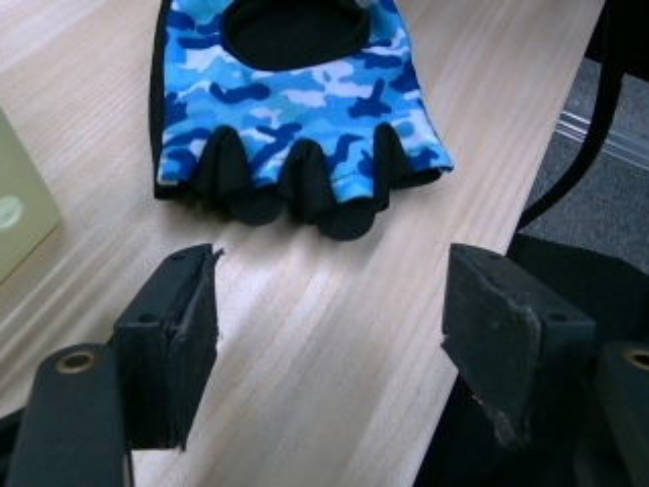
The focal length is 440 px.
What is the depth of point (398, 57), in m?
0.147
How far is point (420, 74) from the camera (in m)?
0.187
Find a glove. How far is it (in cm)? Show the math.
Pixel: (291, 124)
Endpoints: (151, 119), (426, 119)
Apparent size = 426 - 151 = 275 px
Actual size ≈ 8.9 cm
Distance = focal length × actual size / apparent size = 440 × 8.9 / 275 = 14.2 cm
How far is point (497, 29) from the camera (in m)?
0.207
